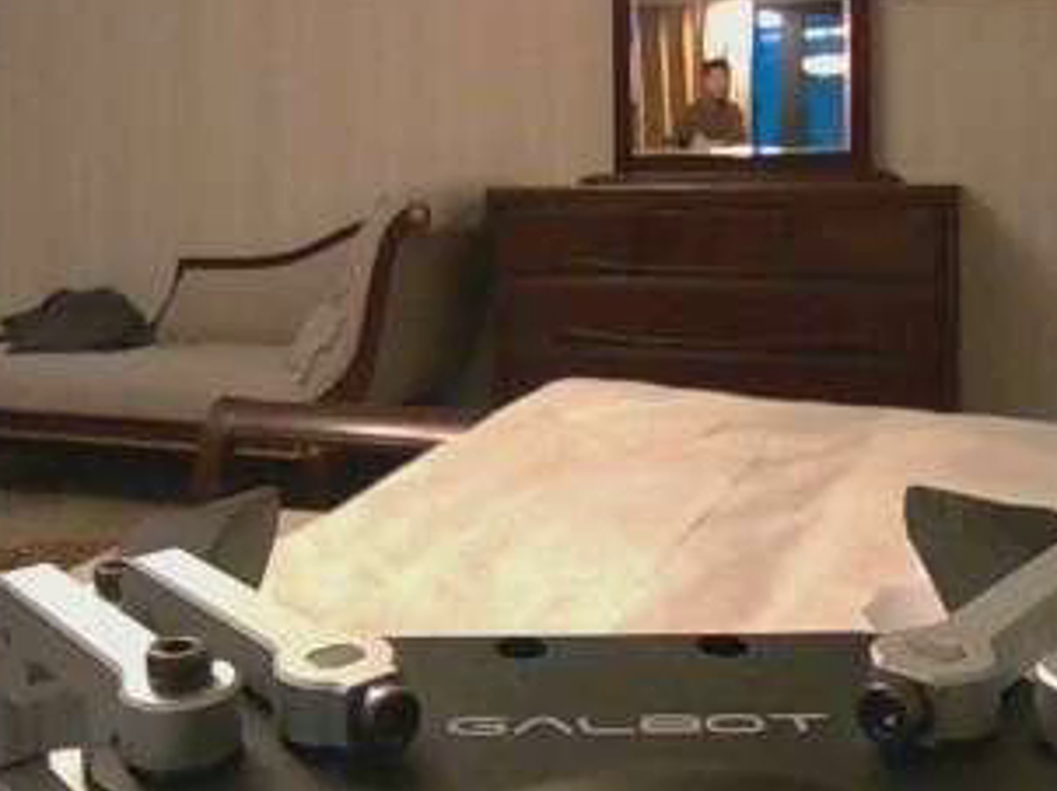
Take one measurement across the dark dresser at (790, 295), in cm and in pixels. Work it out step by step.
Physical span ≈ 108.9 cm
Endpoints: (495, 295), (953, 295)
Span in the image = 953 - 495 = 458 px
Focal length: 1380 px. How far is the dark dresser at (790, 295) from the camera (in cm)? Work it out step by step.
Depth = focal length · physical span / span in the image = 1380 · 108.9 / 458 = 328.1 cm
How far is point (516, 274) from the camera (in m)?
3.425
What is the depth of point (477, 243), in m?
3.561
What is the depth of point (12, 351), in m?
3.790
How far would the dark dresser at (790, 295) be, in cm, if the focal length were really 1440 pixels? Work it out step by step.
Depth = focal length · physical span / span in the image = 1440 · 108.9 / 458 = 342.4 cm
